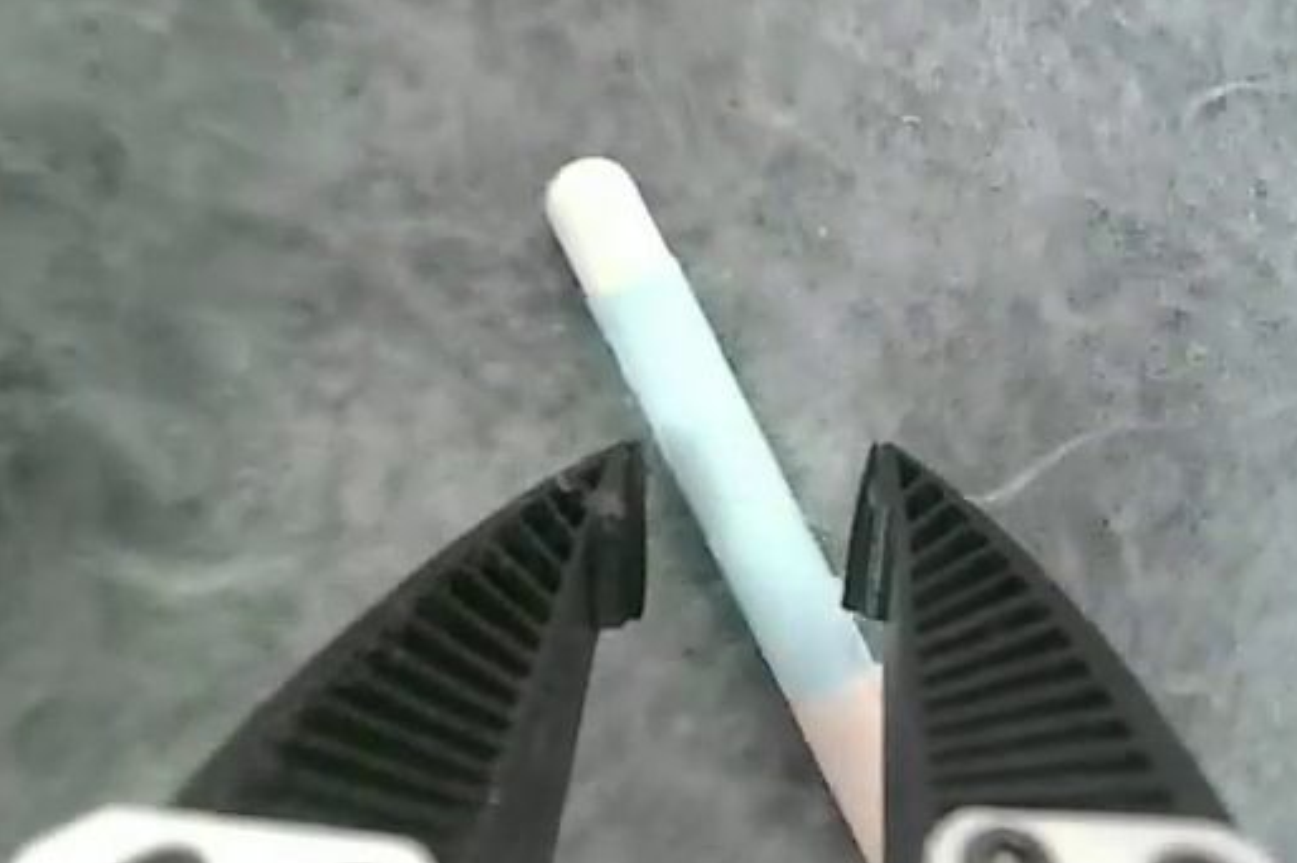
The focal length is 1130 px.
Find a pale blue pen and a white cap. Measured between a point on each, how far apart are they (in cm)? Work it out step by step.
Pale blue pen: pixel (652, 321), depth ≈ 14.9 cm
White cap: pixel (601, 220), depth ≈ 14.9 cm
Offset across the image ≈ 1.5 cm
Depth offset = 14.9 - 14.9 = 0.0 cm
Total distance = sqrt(offset across the image^2 + depth offset^2) = sqrt(1.5^2 + 0.0^2) = 1.5 cm
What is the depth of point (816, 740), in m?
0.152
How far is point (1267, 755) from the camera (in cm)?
18.0
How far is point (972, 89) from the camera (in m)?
0.178
